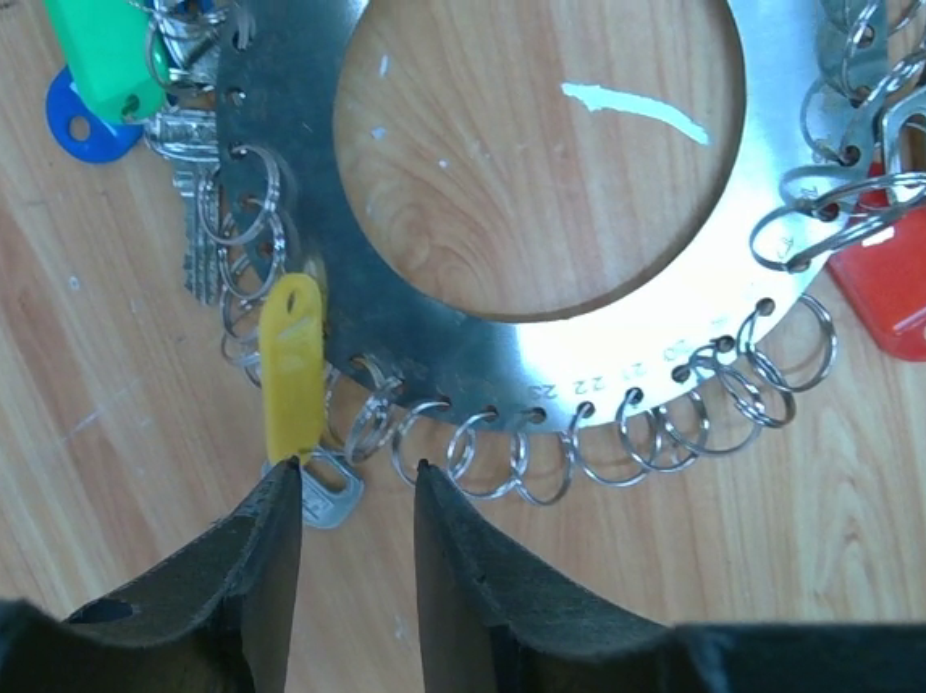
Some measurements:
Does the green tag at pixel (107, 63) need to move down or up in the image so that it reaches the yellow tag at pixel (293, 310)?
Down

Which side of the yellow tag at pixel (293, 310) are the jaws on in the picture, left or right?
Right

Which way along the image's horizontal axis does the red tag at pixel (907, 278) need to go to meet the green tag at pixel (107, 63)? Reply with left or right.
Left

Would the gripper's fingertips be past the red tag at pixel (907, 278) after a 2.9 inches push forward?
Yes

Up or down in the image: which way must the green tag at pixel (107, 63) move to reach the red tag at pixel (907, 278)?
Down

Would the fingertips overshoot the level of the yellow tag at pixel (293, 310) were the gripper moved 2.7 inches forward along its axis?
Yes

